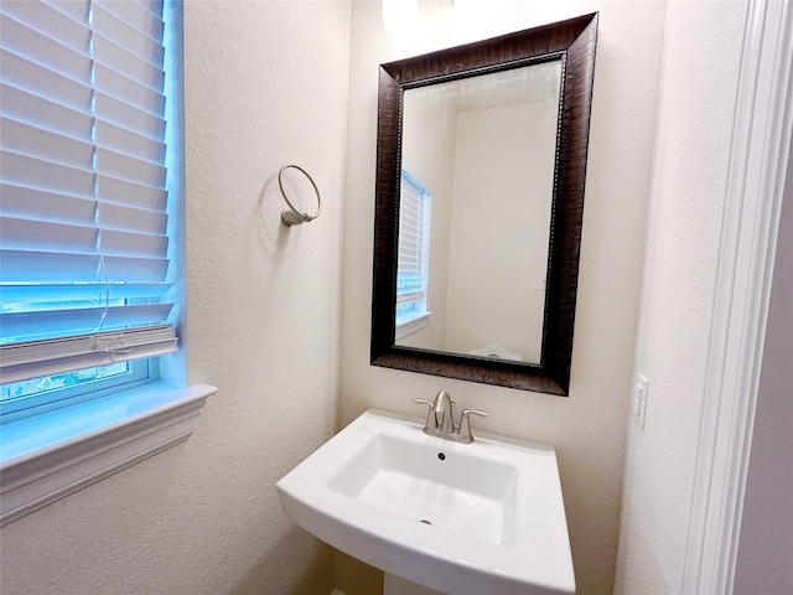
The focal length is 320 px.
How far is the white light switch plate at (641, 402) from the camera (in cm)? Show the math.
Endpoints: (642, 374), (638, 427)
Physical size ≈ 13.4 cm
Apparent size = √((642 − 638)² + (427 − 374)²) = 53 px
Distance from the camera = focal length × physical size / apparent size = 320 × 13.4 / 53 = 80.9 cm
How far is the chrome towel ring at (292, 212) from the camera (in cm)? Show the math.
Endpoints: (293, 164), (293, 226)
Physical size ≈ 18.0 cm
Apparent size = 226 − 164 = 62 px
Distance from the camera = focal length × physical size / apparent size = 320 × 18.0 / 62 = 92.9 cm
